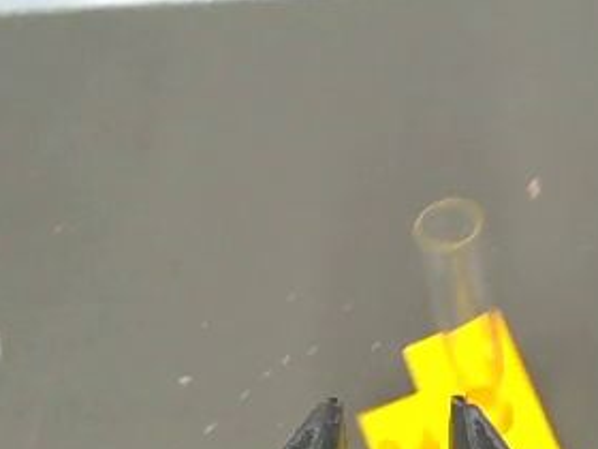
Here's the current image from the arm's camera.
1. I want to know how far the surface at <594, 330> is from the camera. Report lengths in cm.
Maybe 38.0 centimetres.
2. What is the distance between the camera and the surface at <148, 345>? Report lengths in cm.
About 44.6 centimetres from the camera.
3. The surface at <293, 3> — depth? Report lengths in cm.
The camera is 50.3 centimetres from the surface at <293, 3>.
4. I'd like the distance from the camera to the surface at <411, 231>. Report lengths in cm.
Its depth is about 42.6 centimetres.
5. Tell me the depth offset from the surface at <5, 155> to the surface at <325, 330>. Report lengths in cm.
-10.0 centimetres.
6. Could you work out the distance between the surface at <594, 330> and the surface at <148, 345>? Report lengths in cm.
Roughly 22.7 centimetres in a straight line.
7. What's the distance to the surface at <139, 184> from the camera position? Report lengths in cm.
I'd estimate 48.5 centimetres.
